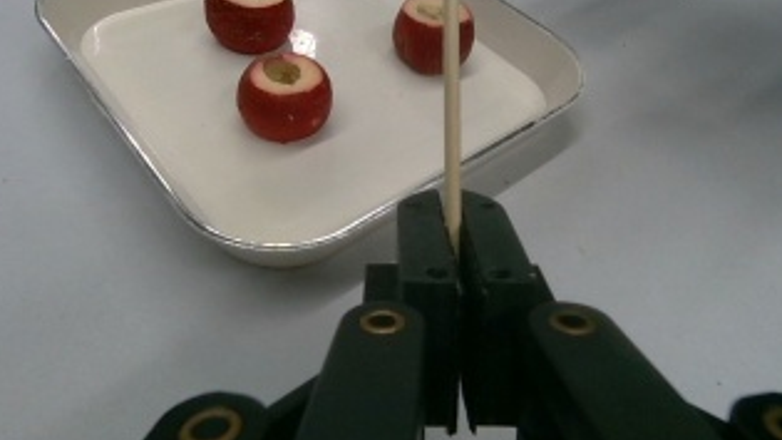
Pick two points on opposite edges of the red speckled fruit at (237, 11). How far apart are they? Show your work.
Physical span ~ 3.1 cm
Opposite edges: (204, 11), (294, 11)
Span in pixels = 294 - 204 = 90 px
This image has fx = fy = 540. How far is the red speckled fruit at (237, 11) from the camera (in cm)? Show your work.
Distance = focal length * physical span / span in pixels = 540 * 3.1 / 90 = 18.6 cm
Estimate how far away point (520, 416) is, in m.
0.076
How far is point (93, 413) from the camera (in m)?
0.116
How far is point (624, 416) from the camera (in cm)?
5.3
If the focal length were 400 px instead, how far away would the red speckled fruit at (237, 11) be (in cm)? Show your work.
Distance = focal length * physical span / span in pixels = 400 * 3.1 / 90 = 13.8 cm
